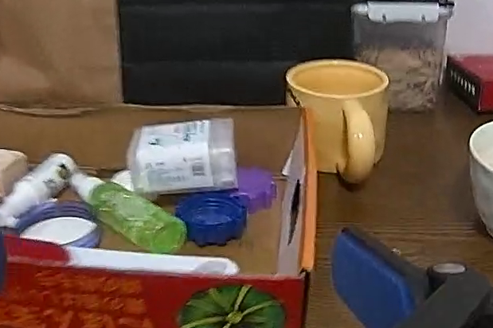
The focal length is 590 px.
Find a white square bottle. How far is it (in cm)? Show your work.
Position in the image: (184, 156)
Edge pixels: (127, 161), (235, 153)
Span in the image = √((235 − 127)² + (161 − 153)²) = 108 px
Physical span ≈ 8.4 cm
Depth = focal length × physical span ÷ span in the image = 590 × 8.4 ÷ 108 = 45.9 cm
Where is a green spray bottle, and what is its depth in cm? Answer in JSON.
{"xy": [134, 212], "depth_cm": 43.2}
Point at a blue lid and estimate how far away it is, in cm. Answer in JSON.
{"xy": [212, 218], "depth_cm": 42.8}
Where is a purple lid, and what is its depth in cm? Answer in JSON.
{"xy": [256, 182], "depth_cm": 48.2}
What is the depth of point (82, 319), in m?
0.32
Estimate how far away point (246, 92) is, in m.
0.64
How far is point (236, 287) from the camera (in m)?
0.29
